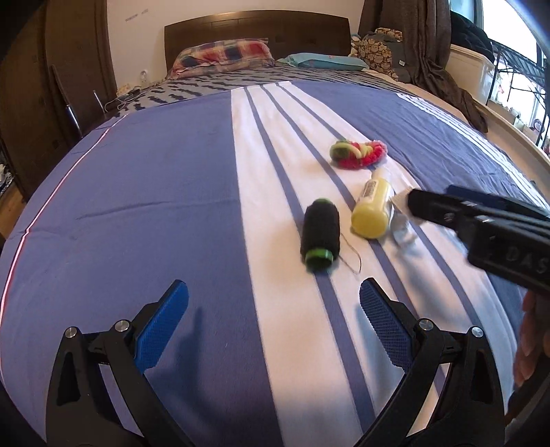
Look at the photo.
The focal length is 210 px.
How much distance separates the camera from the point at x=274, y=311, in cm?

about 12 cm

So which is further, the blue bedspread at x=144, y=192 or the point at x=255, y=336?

the blue bedspread at x=144, y=192

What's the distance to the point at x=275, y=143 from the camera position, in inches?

about 11 in

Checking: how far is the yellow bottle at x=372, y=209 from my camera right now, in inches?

about 6 in

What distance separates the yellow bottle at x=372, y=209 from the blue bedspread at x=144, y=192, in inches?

about 9 in

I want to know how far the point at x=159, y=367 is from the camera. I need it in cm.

about 9 cm

